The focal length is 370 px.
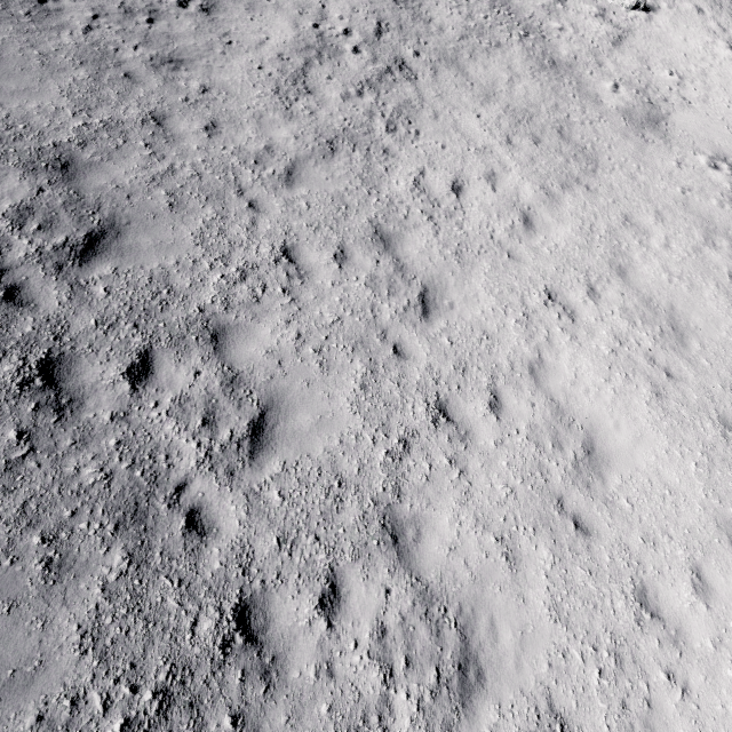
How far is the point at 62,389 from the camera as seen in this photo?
486 centimetres

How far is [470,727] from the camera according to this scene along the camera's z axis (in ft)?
14.7

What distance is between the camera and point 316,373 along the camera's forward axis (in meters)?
6.07

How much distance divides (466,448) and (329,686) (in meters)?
3.67

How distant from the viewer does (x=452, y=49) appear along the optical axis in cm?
1296

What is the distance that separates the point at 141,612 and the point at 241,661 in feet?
4.14

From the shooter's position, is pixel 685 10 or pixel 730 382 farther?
pixel 685 10

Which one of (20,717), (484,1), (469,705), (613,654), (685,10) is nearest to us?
(20,717)

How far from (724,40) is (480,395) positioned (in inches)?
968

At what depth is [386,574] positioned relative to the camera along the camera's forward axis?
502 centimetres

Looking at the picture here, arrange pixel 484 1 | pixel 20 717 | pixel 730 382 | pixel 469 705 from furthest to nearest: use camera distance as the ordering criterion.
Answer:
pixel 484 1 > pixel 730 382 > pixel 469 705 > pixel 20 717

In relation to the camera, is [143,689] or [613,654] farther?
[613,654]

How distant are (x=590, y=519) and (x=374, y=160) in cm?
893

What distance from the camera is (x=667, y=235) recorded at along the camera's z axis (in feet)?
32.3

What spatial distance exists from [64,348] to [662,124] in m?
18.3

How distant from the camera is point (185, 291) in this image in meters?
6.08

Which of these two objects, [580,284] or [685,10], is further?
[685,10]

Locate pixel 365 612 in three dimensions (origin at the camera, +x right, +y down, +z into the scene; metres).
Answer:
(-0.01, 3.20, 4.76)

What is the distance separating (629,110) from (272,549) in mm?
17537

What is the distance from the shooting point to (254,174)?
771 centimetres

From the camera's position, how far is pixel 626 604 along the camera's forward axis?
5551 millimetres

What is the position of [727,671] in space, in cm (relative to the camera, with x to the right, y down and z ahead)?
(525, 444, 531)

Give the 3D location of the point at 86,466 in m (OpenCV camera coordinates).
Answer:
(-3.49, 1.25, 4.57)
